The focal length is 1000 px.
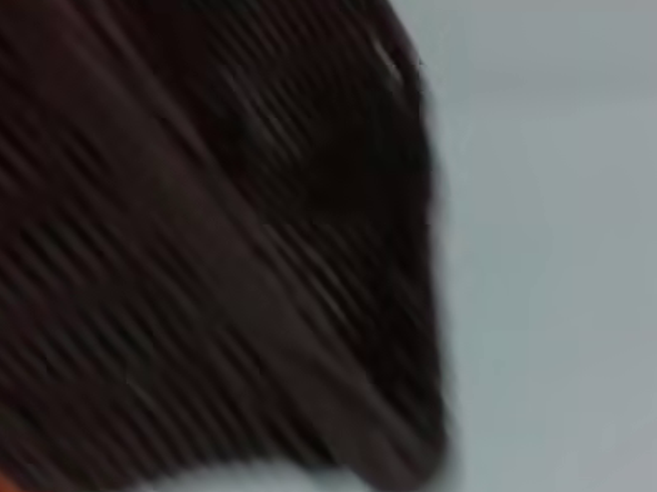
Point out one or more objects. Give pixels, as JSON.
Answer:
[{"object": "brown basket", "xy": [168, 205]}]

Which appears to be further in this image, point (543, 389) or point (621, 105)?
point (621, 105)

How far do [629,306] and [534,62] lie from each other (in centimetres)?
19.7

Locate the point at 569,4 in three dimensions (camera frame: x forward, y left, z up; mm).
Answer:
(709, -168, 168)

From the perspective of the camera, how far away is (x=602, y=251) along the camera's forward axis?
2.172 feet

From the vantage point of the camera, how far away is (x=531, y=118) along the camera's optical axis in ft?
2.398

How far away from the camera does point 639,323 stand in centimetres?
63.0

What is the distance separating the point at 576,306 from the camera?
64.3cm

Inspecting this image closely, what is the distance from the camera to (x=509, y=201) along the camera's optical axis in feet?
2.278

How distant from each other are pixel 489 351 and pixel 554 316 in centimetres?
4.9

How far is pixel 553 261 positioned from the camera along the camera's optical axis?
2.178 ft

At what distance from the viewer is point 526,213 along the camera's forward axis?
27.09 inches

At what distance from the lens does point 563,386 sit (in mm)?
614

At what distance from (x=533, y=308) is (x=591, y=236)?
0.222 ft

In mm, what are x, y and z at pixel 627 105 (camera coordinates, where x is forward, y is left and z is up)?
(725, -215, 101)

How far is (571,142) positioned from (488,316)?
15.4 cm
